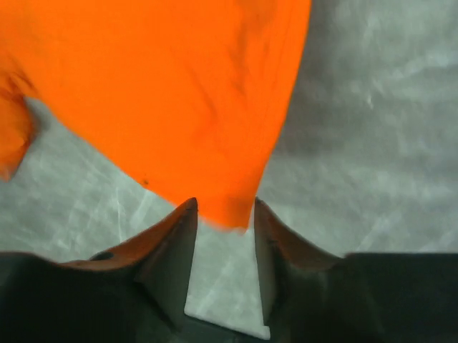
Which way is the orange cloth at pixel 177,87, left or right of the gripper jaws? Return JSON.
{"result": "left"}

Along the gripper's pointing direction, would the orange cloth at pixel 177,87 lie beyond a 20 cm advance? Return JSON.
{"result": false}

